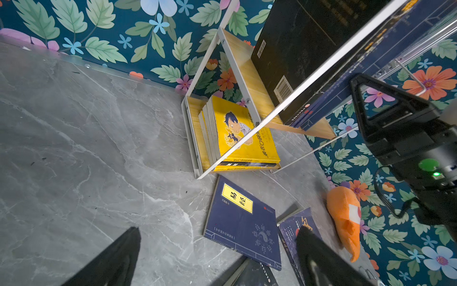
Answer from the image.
Input: If the top yellow book located at (234, 120) were pushed farther away from the gripper in the camera view, which side of the gripper would it end up on, right or left?
Output: right
Input: In a coordinate system for this image where y increases upward, would the top yellow book located at (234, 120) get a lower y value than the navy book located at (240, 227)?
Output: no
